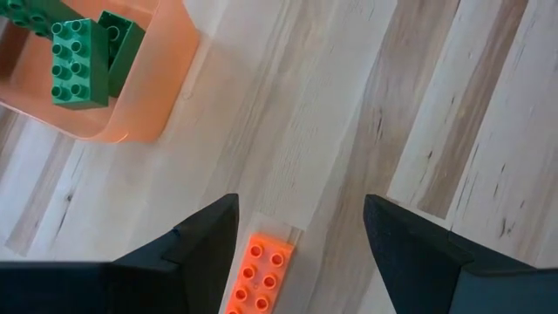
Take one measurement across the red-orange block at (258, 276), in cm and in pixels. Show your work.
True span: about 3.2 cm
Opposite edges: (238, 270), (281, 284)
Span in pixels = sqrt((281 - 238)^2 + (284 - 270)^2) = 45 px
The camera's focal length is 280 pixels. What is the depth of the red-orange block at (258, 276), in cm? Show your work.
Distance = focal length * true span / span in pixels = 280 * 3.2 / 45 = 19.9 cm
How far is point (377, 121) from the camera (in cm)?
21.2
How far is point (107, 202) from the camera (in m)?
0.237
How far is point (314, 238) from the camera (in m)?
0.211
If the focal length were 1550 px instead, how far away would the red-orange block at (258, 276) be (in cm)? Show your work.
Distance = focal length * true span / span in pixels = 1550 * 3.2 / 45 = 110.2 cm
